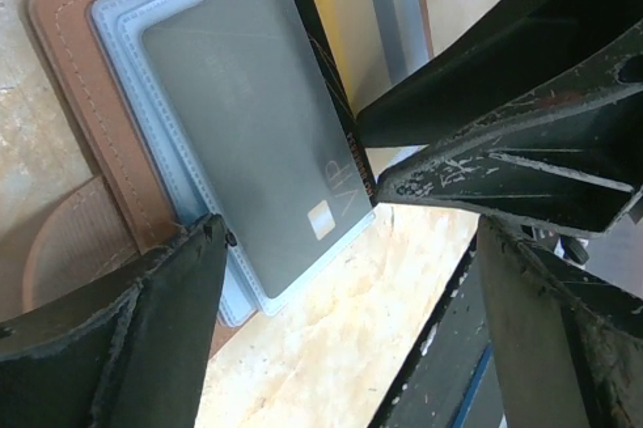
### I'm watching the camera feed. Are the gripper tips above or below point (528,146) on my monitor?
Below

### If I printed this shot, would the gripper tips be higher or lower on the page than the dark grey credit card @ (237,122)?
Lower

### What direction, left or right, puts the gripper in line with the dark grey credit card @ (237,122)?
Left

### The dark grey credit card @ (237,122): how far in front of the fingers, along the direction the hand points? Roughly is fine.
Around 24 millimeters

